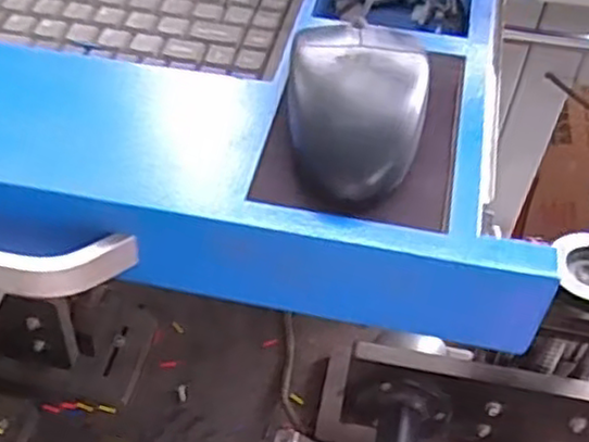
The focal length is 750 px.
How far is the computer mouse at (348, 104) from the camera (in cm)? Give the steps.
Endpoints: (354, 23), (354, 208)
Physical size ≈ 7.8 cm
Size in the image = 208 − 23 = 185 px
Depth = focal length × physical size / size in the image = 750 × 7.8 / 185 = 31.6 cm
